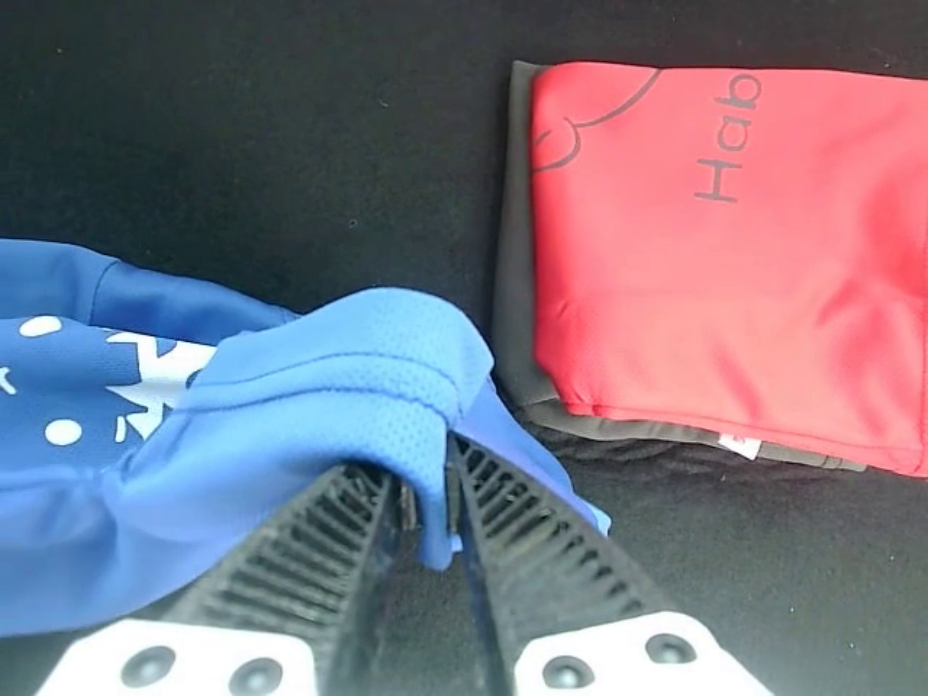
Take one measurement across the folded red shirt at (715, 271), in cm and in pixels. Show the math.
True size ≈ 14.3 cm
Opposite edges: (708, 444), (725, 68)
Size in the image = √((725 − 708)² + (444 − 68)²) = 376 px
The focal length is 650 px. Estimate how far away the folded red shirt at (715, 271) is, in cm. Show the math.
Distance = focal length × true size / size in the image = 650 × 14.3 / 376 = 24.7 cm
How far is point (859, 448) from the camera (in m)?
0.229
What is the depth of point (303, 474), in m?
0.126
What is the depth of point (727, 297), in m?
0.229
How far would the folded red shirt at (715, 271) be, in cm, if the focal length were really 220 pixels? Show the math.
Distance = focal length × true size / size in the image = 220 × 14.3 / 376 = 8.4 cm
